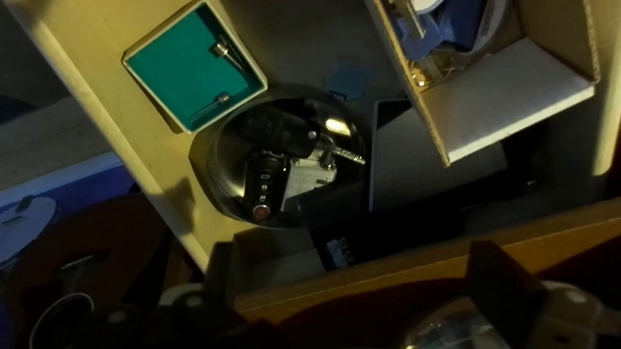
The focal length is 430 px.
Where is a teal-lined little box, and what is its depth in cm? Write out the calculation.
Pixel: (200, 83)
Opposite edges: (161, 25), (227, 112)
Apparent span = √((227 - 161)² + (112 - 25)²) = 109 px
Real span ≈ 7.2 cm
Depth = focal length · real span / apparent span = 430 · 7.2 / 109 = 28.4 cm
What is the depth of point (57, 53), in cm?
23.2
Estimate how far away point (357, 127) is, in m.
0.335
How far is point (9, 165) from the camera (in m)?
1.595
